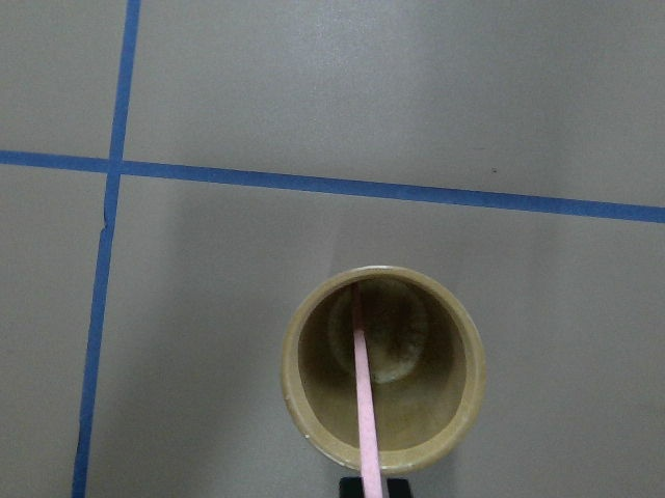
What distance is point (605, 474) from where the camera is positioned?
30.7cm

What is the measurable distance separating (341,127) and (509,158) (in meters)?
0.11

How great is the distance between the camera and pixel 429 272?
0.32m

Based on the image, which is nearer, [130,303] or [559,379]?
[559,379]

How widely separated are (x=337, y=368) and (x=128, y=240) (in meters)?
0.17

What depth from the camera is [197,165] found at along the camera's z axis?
1.094ft

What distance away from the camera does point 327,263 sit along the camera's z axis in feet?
1.06

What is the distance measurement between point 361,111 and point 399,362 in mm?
169

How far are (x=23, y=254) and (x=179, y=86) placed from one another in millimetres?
164

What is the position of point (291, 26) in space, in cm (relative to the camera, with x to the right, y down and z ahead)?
(-2.9, -15.2, 33.0)

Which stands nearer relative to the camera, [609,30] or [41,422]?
[609,30]

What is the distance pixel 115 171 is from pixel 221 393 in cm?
17.2

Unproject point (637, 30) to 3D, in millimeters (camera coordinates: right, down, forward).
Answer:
(198, -141, 311)

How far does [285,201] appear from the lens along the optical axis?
0.33 metres

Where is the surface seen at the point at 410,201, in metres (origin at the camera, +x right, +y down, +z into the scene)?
(0.051, -0.031, 0.321)

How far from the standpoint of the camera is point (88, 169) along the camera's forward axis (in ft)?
1.11

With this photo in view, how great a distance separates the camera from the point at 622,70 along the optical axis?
0.31m

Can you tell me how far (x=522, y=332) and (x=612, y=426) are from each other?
82 mm

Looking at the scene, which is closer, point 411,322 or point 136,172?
point 411,322

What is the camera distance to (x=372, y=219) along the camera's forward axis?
322 millimetres

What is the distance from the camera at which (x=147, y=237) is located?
0.34 m
